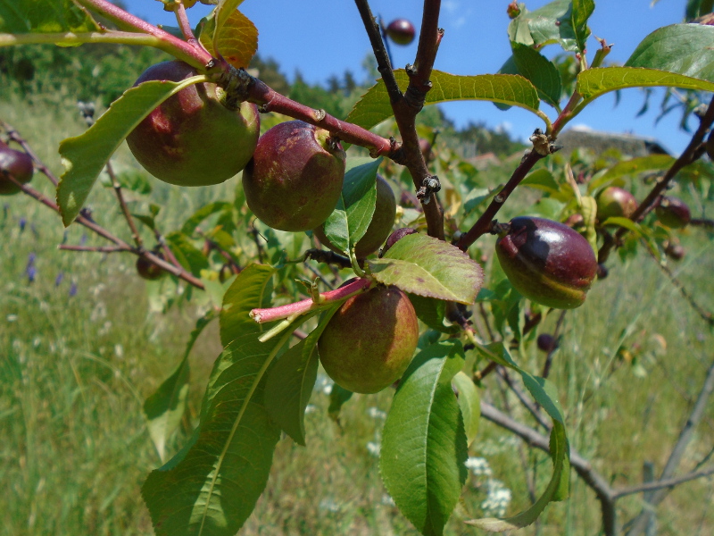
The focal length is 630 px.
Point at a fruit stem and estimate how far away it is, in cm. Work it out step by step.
Location: (311, 303)
Opposite edges: (254, 320), (371, 283)
Size in pixels = sqrt((371 - 254)**2 + (320 - 283)**2) = 123 px
True size ~ 4.4 cm
Distance = focal length * true size / size in pixels = 630 * 4.4 / 123 = 22.5 cm
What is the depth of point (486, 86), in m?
0.23
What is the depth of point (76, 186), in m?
0.18
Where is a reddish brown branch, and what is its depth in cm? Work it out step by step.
Location: (498, 201)
Opposite edges: (460, 249), (537, 152)
Size in pixels = sqrt((537 - 460)**2 + (249 - 152)**2) = 124 px
True size ~ 5.0 cm
Distance = focal length * true size / size in pixels = 630 * 5.0 / 124 = 25.4 cm
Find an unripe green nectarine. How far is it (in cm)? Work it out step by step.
Location: (194, 132)
Opposite edges: (134, 84), (250, 158)
Size in pixels = sqrt((250 - 134)**2 + (158 - 84)**2) = 138 px
True size ~ 4.4 cm
Distance = focal length * true size / size in pixels = 630 * 4.4 / 138 = 20.1 cm
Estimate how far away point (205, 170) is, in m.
0.21
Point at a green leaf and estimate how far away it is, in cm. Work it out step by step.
Location: (448, 92)
Opposite edges: (355, 104), (534, 87)
Size in pixels = sqrt((534 - 355)**2 + (104 - 87)**2) = 180 px
True size ~ 6.8 cm
Distance = focal length * true size / size in pixels = 630 * 6.8 / 180 = 23.8 cm
